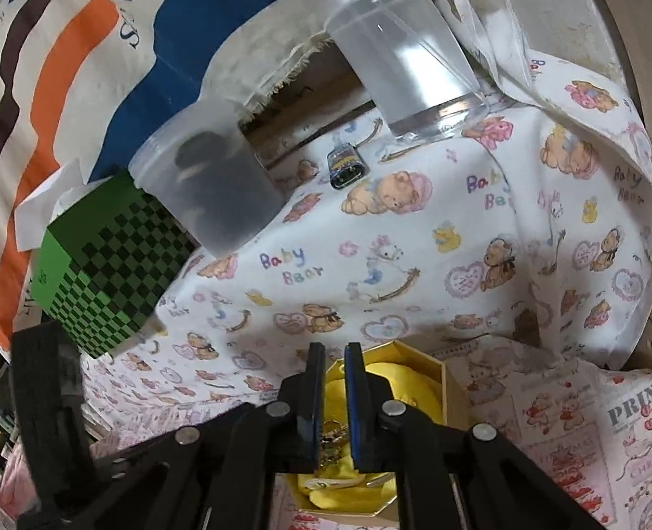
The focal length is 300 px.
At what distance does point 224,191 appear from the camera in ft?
0.63

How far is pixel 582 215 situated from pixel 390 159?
130 mm

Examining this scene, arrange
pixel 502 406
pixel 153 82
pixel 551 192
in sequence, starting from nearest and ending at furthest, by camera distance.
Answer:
pixel 551 192, pixel 502 406, pixel 153 82

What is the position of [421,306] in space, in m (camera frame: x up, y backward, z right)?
(-0.028, -0.187, 0.064)

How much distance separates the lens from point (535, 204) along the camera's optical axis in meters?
0.12

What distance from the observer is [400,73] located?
0.514ft

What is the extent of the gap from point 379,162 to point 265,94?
0.312 feet

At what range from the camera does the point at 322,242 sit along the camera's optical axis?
0.559 feet

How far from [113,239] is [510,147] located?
1.038ft

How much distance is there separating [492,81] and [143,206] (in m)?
0.34

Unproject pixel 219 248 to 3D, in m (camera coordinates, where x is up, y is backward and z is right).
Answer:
(0.013, -0.215, -0.081)

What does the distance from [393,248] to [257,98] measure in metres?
0.14

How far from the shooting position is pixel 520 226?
0.440 feet

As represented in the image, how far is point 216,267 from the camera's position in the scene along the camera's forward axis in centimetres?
20.8

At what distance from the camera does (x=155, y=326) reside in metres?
0.25

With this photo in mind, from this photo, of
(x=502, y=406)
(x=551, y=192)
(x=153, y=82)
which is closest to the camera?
(x=551, y=192)

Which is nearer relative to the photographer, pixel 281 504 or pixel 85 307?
pixel 281 504

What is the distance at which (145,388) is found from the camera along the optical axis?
13.69 inches

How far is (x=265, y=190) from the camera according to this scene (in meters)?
0.21

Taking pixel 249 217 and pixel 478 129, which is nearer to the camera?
pixel 478 129

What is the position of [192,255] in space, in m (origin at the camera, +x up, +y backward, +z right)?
(0.011, -0.292, -0.142)

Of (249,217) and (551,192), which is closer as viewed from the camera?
(551,192)

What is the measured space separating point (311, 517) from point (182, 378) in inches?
8.88
